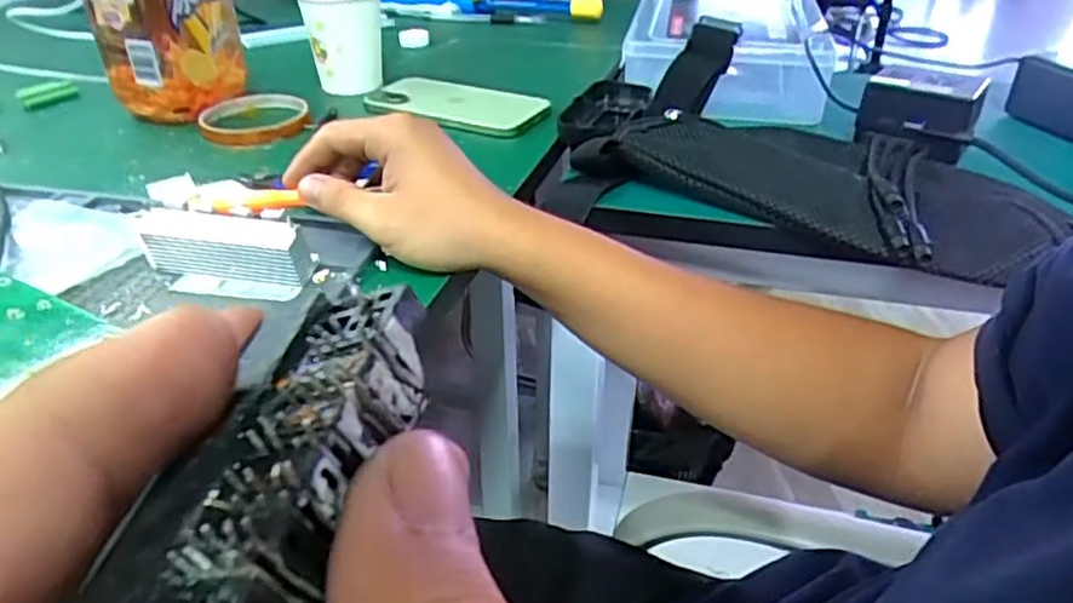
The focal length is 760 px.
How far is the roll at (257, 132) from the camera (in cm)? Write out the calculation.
Edges: (198, 126), (310, 112)
True size ≈ 8.9 cm
Apparent size = √((310 - 198)² + (126 - 112)²) = 113 px
Distance = focal length · true size / apparent size = 760 · 8.9 / 113 = 59.9 cm
